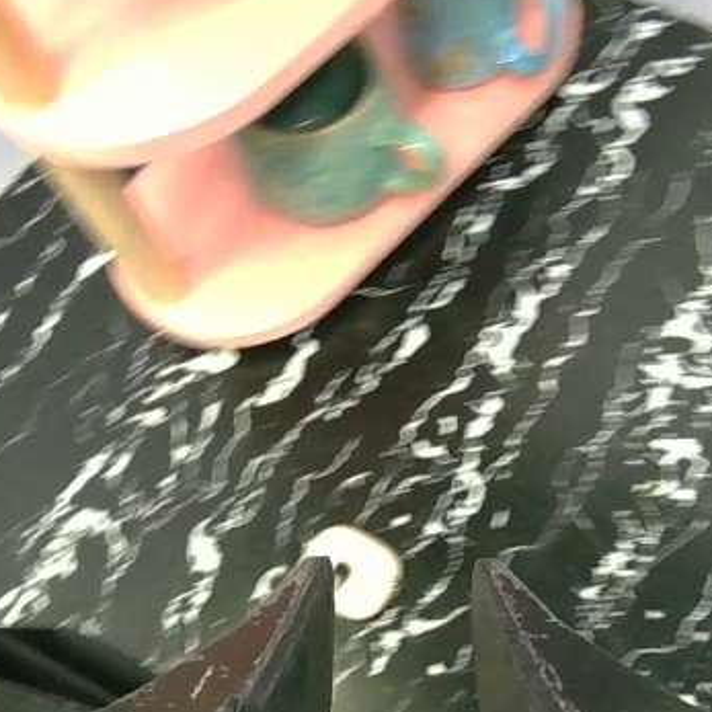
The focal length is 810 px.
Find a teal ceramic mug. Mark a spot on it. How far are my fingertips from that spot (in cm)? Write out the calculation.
Where the fingertips would meet: pixel (396, 577), depth ≈ 14.9 cm
Teal ceramic mug: pixel (337, 146), depth ≈ 45.9 cm
Ahead = object depth - fingertip depth = 45.9 - 14.9 = 31.0 cm
Right of the fingertips ≈ -3.8 cm
Down from the fingertips ≈ -20.6 cm
Total distance = sqrt(ahead^2 + right^2 + down^2) = sqrt(31.0^2 + (-3.8)^2 + (-20.6)^2) = 37.4 cm
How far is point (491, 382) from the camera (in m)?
0.511
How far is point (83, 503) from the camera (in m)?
0.511
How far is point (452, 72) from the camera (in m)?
0.544
